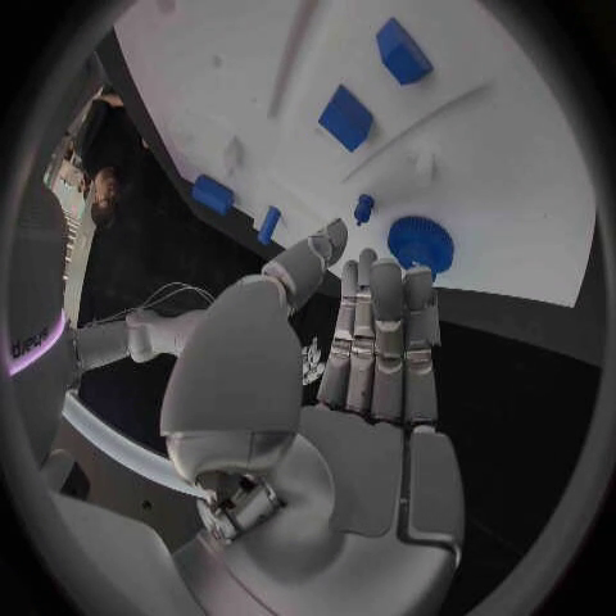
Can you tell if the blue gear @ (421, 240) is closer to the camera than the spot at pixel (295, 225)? yes
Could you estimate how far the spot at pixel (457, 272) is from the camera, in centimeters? approx. 13.8 cm
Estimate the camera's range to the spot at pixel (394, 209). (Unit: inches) approx. 4.9 in
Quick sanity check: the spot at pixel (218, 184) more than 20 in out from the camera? no
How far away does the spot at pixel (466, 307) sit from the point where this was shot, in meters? approx. 0.191 m
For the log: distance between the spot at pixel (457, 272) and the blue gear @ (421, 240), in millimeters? approx. 66 mm
